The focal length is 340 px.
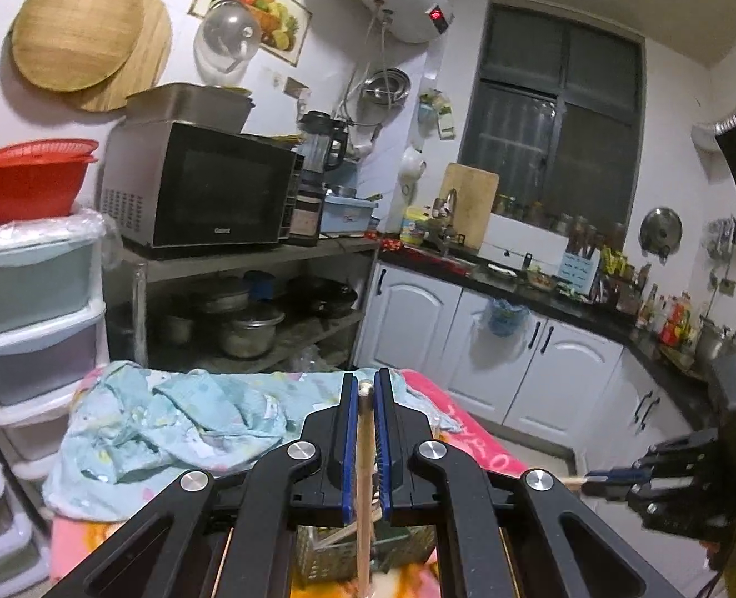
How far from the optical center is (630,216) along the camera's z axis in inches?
60.31

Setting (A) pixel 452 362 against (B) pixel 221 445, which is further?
(A) pixel 452 362

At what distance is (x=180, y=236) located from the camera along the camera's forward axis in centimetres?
63.0

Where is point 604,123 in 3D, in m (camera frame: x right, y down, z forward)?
(1.489, -1.106, 1.562)

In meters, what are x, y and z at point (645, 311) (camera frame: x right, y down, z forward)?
(1.550, 0.064, 1.450)

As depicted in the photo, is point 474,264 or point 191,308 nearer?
point 191,308

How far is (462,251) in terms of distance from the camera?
1.94 meters

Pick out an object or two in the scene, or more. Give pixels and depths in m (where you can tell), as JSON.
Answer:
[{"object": "dark utensil basket", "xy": [328, 558], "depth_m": 0.276}, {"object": "wooden chopstick", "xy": [362, 504]}]

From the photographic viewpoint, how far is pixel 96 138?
0.61 meters

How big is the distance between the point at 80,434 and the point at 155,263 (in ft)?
1.20

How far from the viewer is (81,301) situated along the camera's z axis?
1.608ft

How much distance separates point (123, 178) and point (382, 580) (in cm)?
89.6

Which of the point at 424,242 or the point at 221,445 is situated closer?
the point at 221,445

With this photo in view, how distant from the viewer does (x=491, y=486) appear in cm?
7.0

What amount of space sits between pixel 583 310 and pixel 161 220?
5.635ft

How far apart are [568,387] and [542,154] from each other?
1.41 metres

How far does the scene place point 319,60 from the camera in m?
1.27

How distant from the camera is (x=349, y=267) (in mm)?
1668
